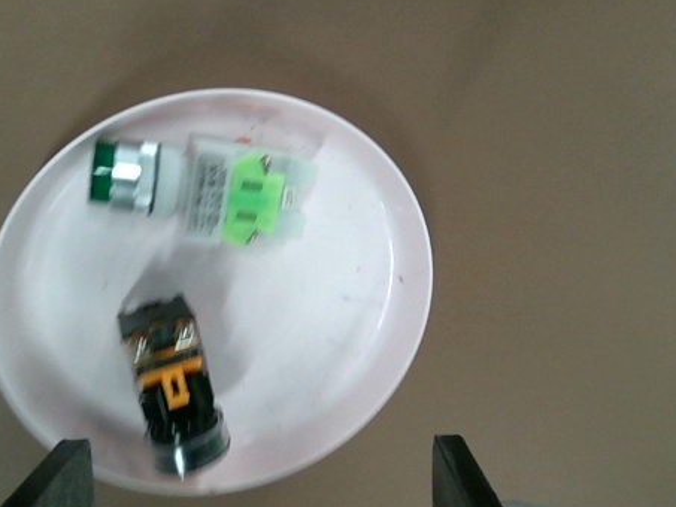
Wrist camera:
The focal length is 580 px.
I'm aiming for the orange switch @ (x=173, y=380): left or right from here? left
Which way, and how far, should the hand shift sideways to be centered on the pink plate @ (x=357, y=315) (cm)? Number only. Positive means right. 3.6
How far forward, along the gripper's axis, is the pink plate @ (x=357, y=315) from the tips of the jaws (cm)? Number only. 11.6
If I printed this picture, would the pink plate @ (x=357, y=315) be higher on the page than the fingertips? yes
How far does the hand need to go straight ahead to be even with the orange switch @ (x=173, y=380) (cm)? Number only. 6.1
